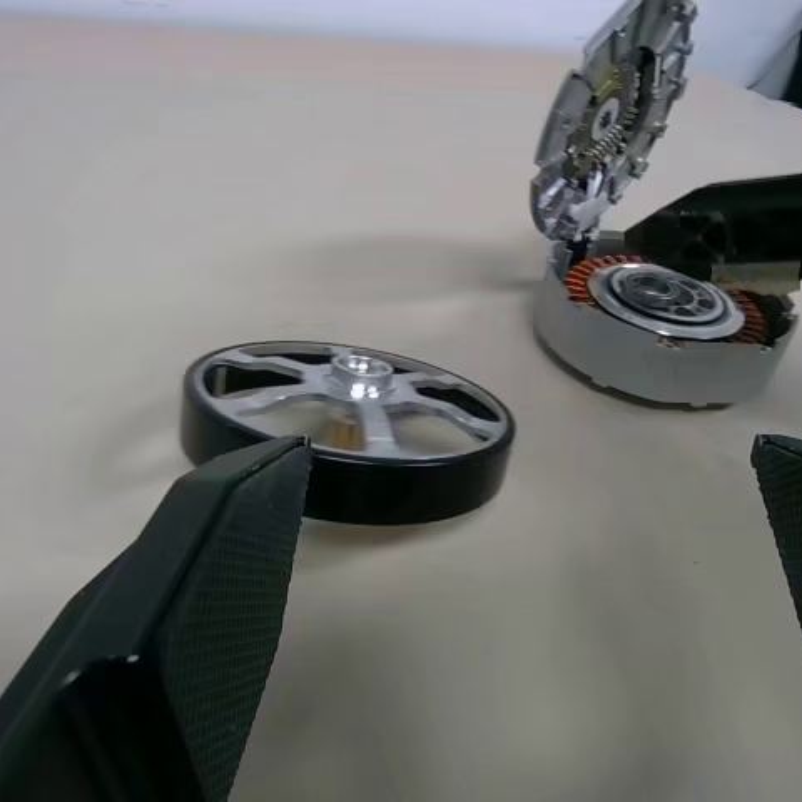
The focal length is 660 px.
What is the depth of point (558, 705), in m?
0.130
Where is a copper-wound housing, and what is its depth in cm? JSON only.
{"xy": [665, 326], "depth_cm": 22.8}
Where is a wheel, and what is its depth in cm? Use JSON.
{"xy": [348, 433], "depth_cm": 15.4}
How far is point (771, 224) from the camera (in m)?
0.177
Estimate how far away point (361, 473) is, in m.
0.134
